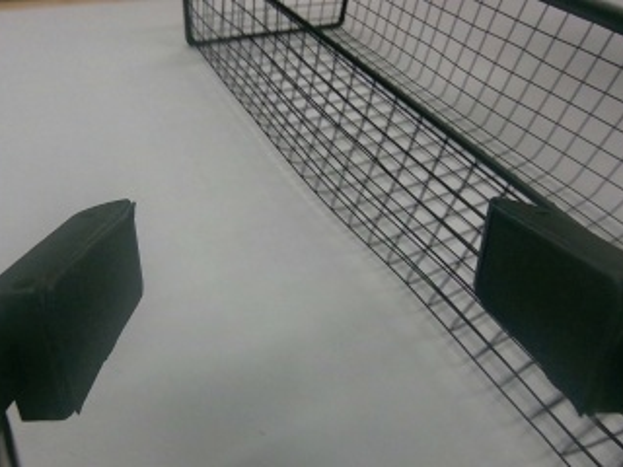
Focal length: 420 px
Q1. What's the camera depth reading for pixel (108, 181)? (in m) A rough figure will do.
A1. 0.21 m

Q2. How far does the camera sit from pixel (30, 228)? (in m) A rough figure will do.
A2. 0.18 m

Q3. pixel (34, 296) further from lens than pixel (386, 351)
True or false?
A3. false

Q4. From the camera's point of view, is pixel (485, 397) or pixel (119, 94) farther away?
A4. pixel (119, 94)

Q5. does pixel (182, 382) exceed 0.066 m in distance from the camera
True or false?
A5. true

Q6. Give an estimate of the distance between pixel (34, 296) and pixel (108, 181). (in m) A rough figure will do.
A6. 0.17 m

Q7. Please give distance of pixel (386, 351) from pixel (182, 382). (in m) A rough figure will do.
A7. 0.08 m

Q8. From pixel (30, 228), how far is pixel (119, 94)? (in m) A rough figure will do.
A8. 0.12 m

